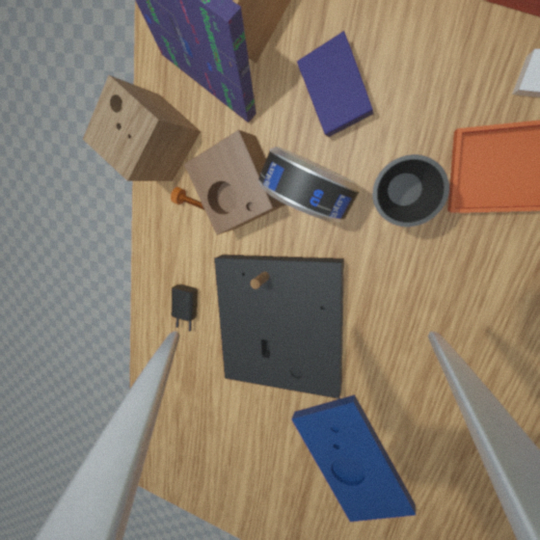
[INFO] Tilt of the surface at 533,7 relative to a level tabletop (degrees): 90°
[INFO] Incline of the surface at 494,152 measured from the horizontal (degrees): 0°
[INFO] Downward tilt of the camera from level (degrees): 65°
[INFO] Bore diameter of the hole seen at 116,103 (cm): 1.5 centimetres
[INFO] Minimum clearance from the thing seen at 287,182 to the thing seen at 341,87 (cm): 2.5 centimetres
